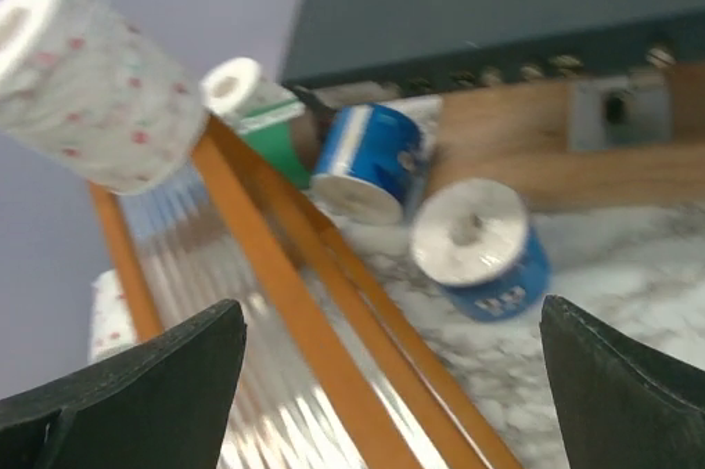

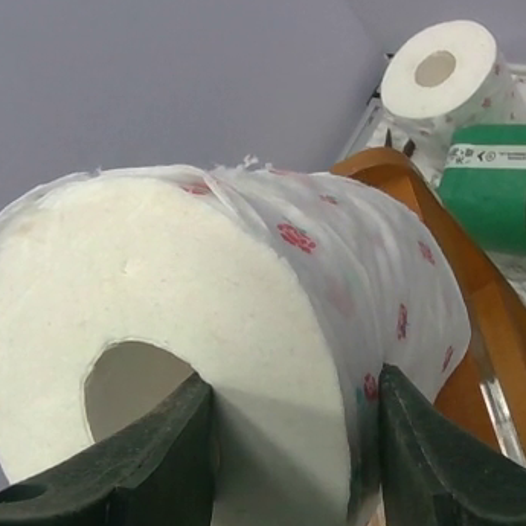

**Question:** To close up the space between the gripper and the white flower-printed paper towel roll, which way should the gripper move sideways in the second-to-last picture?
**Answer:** left

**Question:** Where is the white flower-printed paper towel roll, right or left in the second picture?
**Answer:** right

